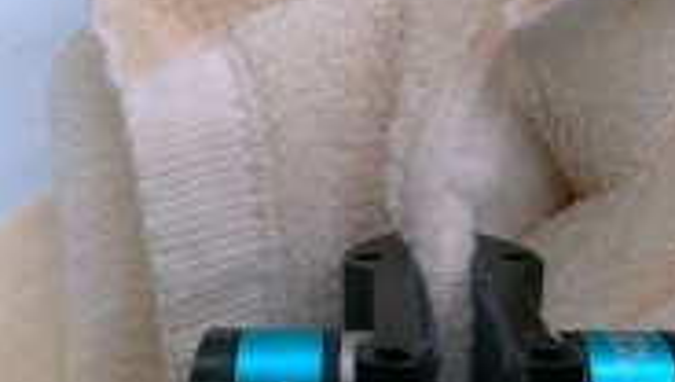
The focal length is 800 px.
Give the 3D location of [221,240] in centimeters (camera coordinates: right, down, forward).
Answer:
(-1.7, 0.7, 11.6)

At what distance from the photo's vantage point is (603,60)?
0.11m

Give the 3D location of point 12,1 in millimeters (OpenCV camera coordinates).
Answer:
(-82, -47, 208)

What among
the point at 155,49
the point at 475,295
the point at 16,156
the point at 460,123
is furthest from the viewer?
the point at 16,156

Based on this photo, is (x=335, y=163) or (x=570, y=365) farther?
(x=335, y=163)

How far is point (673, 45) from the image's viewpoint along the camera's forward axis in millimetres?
119

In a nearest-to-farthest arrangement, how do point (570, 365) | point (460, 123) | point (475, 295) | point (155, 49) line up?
point (570, 365), point (475, 295), point (460, 123), point (155, 49)

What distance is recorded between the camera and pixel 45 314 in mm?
160

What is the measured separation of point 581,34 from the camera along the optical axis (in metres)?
0.11

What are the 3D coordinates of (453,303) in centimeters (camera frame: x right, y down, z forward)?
(1.5, 1.5, 10.3)

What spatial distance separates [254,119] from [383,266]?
0.03m

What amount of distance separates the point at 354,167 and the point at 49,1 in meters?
0.12

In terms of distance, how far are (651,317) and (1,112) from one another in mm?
148

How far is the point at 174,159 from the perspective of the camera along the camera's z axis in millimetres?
118

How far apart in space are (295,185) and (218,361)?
0.127 ft

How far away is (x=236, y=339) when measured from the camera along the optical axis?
8.8 centimetres

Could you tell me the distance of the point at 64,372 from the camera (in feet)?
0.49

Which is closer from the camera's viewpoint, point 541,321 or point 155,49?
point 541,321

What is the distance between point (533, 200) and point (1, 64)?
0.14 meters

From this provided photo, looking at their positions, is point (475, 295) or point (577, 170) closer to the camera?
point (475, 295)

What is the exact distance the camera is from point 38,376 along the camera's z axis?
14.9 centimetres

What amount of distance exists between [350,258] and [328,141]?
2.4 cm

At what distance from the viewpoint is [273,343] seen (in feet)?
0.28
